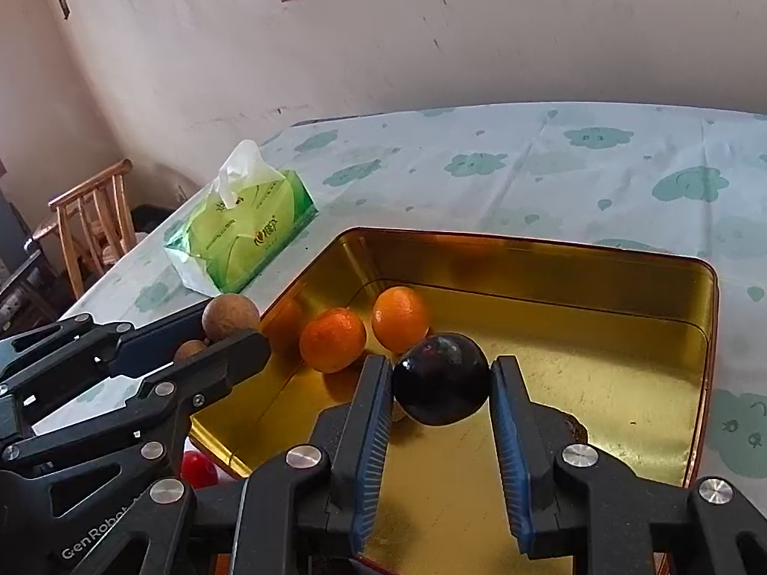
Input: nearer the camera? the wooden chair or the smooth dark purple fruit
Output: Pretty sure it's the smooth dark purple fruit.
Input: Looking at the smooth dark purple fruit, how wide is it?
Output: I'd put it at 2.6 cm.
